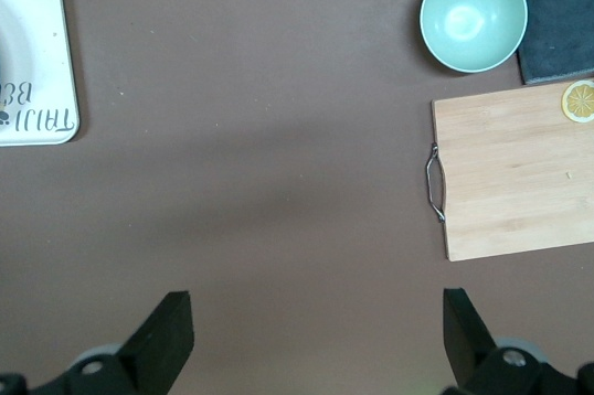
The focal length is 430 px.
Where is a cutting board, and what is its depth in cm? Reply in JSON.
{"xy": [524, 169], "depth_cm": 59.5}
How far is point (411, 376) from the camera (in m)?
0.654
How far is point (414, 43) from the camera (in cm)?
57.6
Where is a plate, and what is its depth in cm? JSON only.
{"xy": [33, 111], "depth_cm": 57.9}
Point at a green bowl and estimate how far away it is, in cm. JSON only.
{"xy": [473, 9], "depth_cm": 56.0}
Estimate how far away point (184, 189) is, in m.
0.602
